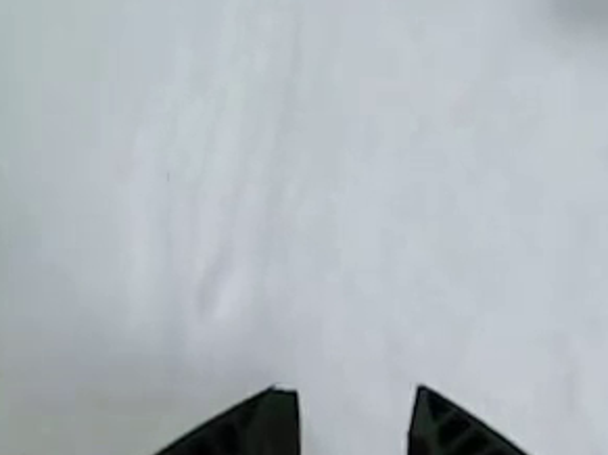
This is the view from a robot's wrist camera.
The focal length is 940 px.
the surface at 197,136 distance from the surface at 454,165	61 millimeters
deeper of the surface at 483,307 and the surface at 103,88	the surface at 103,88
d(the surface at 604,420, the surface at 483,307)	32 millimeters
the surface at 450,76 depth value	217 millimeters
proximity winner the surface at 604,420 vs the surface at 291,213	the surface at 604,420
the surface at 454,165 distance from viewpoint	206 millimeters
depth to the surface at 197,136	223 millimeters
